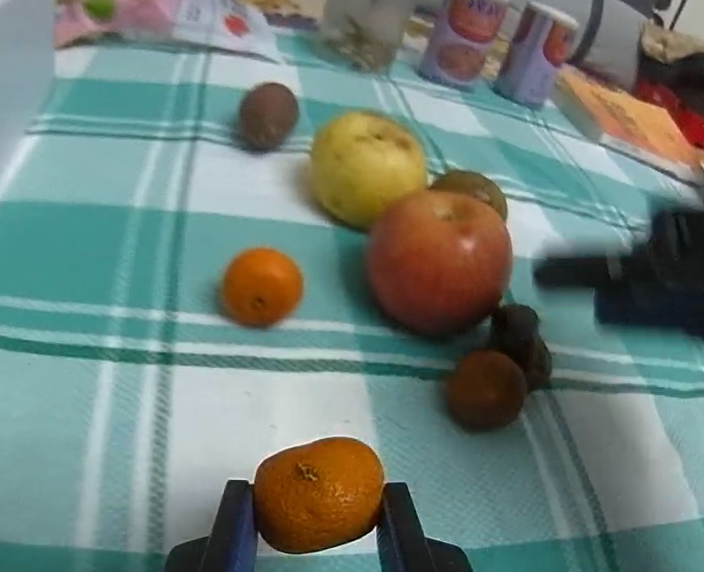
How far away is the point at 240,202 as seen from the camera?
0.289 meters

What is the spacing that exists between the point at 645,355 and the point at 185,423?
0.264 metres

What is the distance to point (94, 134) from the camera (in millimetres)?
310

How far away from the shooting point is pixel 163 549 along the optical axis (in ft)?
0.479

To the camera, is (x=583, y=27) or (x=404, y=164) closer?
(x=404, y=164)

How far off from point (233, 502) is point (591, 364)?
22.7 centimetres

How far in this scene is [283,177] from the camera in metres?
0.320

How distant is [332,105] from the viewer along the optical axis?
0.422 metres

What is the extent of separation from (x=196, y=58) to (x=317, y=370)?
34.5 cm

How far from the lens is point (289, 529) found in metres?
0.106

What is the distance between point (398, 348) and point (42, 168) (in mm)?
221

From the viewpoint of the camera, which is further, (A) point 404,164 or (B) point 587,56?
(B) point 587,56

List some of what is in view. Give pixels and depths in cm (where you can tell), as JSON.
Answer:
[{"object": "yellow apple", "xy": [367, 166], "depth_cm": 27.4}, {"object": "book", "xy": [629, 122], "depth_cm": 61.9}, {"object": "glass jar", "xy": [372, 7]}, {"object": "red apple", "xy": [439, 261], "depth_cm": 22.1}, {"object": "small orange mandarin", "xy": [317, 494], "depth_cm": 10.6}, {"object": "dark wrinkled fruit", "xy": [521, 336], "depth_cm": 22.8}]

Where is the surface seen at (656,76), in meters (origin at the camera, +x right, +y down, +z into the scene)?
(0.878, -0.628, 1.324)

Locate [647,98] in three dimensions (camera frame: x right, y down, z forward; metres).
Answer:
(0.855, -0.564, 1.358)

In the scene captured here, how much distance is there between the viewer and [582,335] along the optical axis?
0.947 feet

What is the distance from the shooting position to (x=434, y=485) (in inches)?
7.52

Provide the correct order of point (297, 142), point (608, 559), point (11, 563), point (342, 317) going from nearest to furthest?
point (11, 563) → point (608, 559) → point (342, 317) → point (297, 142)
